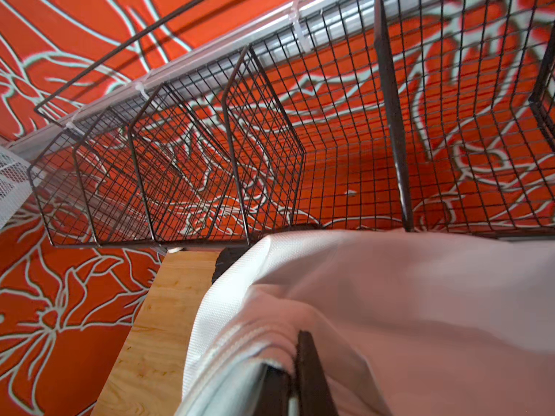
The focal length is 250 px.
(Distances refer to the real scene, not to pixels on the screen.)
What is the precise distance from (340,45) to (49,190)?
699 millimetres

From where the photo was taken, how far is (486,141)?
269 mm

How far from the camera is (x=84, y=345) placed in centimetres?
63.6

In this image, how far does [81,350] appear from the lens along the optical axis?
0.632 metres

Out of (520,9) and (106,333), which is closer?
(520,9)

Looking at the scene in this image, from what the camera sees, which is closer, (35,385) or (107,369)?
(35,385)

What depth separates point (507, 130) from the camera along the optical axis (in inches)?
9.87

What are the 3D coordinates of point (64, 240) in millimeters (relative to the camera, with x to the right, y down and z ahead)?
(-476, 67, 590)

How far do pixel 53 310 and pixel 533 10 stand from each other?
2.916 feet

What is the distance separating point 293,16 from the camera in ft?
0.617

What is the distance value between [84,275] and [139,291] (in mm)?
149

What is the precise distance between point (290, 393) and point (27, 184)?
58.6cm

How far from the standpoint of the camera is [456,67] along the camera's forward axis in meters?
0.216

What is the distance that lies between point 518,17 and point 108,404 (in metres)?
0.885

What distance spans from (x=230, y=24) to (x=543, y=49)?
274 millimetres

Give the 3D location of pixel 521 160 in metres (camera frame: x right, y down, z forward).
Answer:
(0.297, -0.054, 0.276)

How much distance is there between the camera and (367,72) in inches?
9.46

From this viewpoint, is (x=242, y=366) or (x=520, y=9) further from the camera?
(x=520, y=9)

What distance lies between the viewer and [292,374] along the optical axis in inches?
2.87

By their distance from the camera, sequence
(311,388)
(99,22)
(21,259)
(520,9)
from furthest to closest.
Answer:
1. (21,259)
2. (99,22)
3. (520,9)
4. (311,388)

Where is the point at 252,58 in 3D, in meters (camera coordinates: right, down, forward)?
(-0.022, -0.127, 0.223)

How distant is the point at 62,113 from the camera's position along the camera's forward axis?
415mm

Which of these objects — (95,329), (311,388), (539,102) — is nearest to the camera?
(311,388)
